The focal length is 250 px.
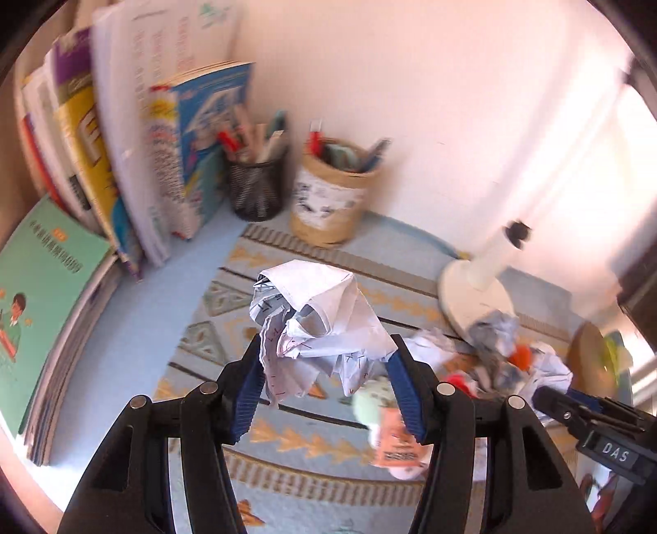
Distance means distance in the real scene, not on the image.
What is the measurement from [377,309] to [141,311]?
0.963ft

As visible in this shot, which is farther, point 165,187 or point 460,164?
point 460,164

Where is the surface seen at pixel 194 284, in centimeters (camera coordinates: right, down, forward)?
(-16.1, 1.2, 27.9)

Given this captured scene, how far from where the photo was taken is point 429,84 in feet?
0.688

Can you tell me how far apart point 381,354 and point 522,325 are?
1.429 feet

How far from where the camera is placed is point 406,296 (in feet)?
1.108

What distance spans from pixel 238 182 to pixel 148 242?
0.435 ft

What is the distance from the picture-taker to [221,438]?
0.195ft

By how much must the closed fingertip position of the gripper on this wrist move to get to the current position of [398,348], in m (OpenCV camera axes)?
(0.030, -0.004, -0.033)

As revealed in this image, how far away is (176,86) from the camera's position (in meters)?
0.145

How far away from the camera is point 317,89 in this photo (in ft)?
0.807

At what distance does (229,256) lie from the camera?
0.314 metres

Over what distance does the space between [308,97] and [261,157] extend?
99 mm

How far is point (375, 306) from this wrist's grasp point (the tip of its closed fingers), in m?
0.197

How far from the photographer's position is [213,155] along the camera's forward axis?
0.265 metres

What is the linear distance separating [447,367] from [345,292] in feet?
0.849

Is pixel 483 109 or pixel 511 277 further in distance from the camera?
pixel 511 277

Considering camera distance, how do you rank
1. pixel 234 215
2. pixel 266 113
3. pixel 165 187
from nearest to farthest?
pixel 165 187
pixel 266 113
pixel 234 215

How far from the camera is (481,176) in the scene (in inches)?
10.72

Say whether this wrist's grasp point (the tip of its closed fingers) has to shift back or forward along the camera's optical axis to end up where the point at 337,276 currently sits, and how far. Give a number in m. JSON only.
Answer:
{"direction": "back", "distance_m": 0.031}

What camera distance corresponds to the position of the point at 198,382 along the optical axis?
215 millimetres

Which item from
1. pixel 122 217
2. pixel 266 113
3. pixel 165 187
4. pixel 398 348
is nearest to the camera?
pixel 398 348

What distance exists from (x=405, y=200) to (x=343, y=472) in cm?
34.9

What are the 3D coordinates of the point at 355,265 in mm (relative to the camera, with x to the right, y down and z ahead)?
(41, -11, 349)

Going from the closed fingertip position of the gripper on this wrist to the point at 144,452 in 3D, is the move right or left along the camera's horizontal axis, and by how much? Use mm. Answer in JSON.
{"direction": "left", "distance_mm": 49}

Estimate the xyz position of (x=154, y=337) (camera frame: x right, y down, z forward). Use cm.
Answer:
(-19.1, 7.1, 22.7)

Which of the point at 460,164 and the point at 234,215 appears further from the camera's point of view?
the point at 234,215
